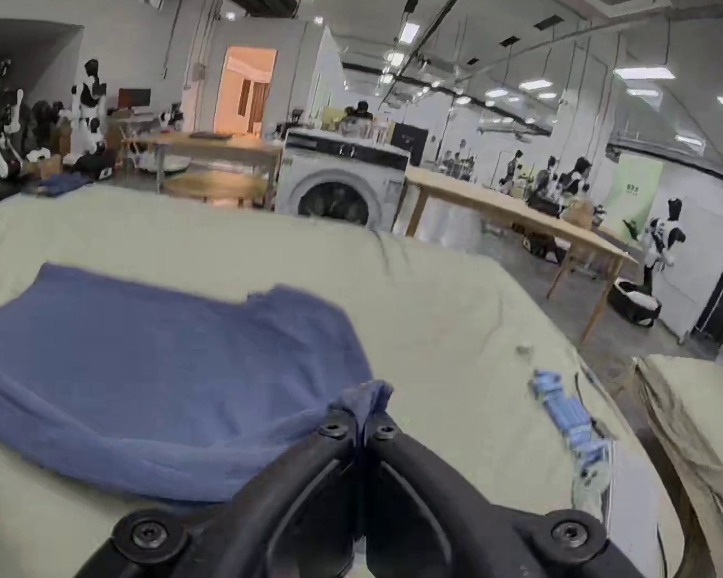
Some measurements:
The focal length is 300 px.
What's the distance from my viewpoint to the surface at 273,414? 0.32 metres
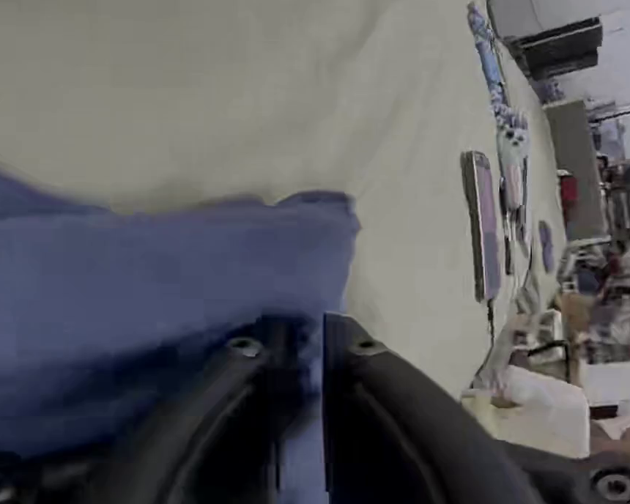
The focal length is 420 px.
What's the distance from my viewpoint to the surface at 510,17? 3.87 metres
